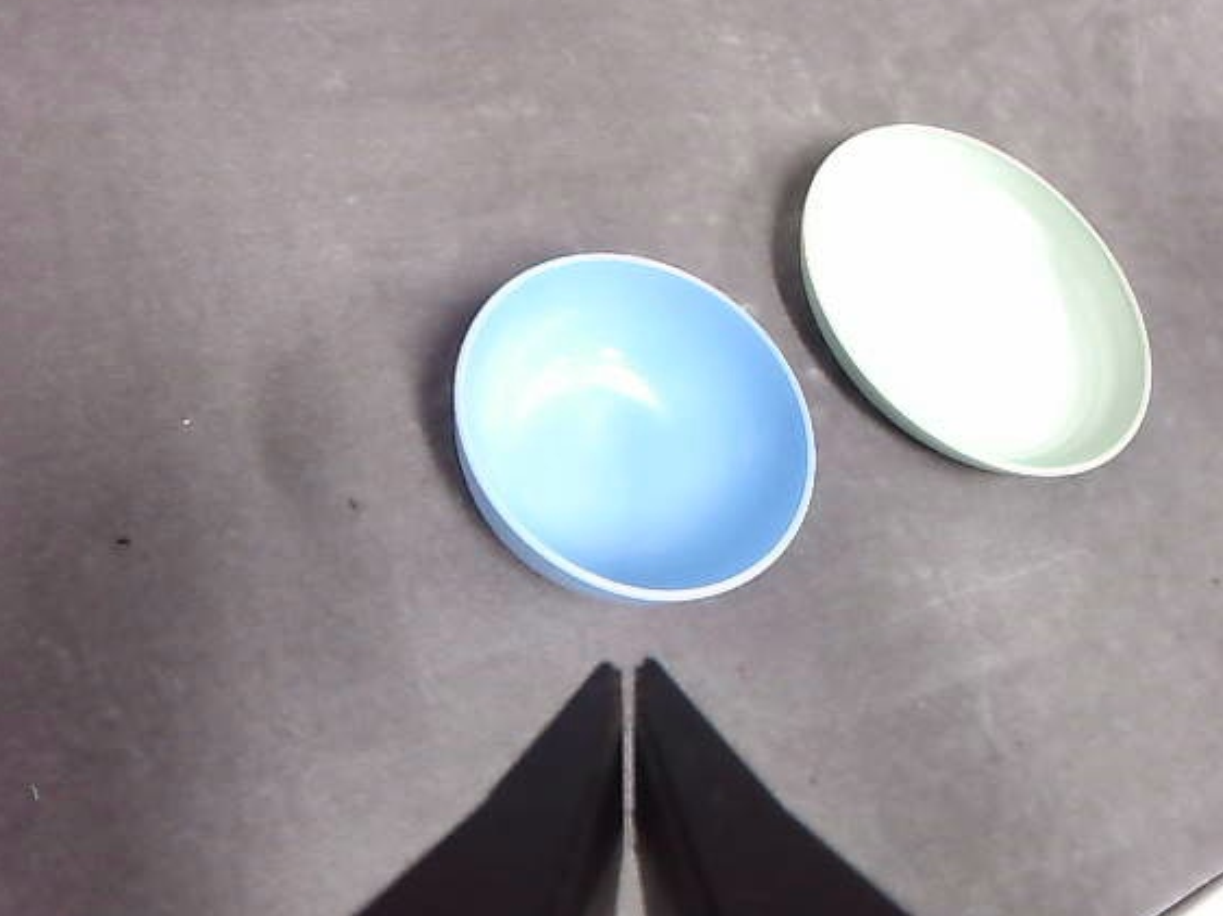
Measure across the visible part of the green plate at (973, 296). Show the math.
Actual size ≈ 20.0 cm
Opposite edges: (825, 158), (1119, 452)
Apparent size = √((1119 − 825)² + (452 − 158)²) = 416 px
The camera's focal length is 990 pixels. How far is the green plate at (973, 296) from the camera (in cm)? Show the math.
Depth = focal length × actual size ÷ apparent size = 990 × 20.0 ÷ 416 = 47.6 cm
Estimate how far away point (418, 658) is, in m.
0.34
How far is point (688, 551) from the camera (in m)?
0.37
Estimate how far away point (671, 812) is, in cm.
8.6
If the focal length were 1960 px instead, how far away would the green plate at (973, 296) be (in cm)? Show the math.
Depth = focal length × actual size ÷ apparent size = 1960 × 20.0 ÷ 416 = 94.2 cm
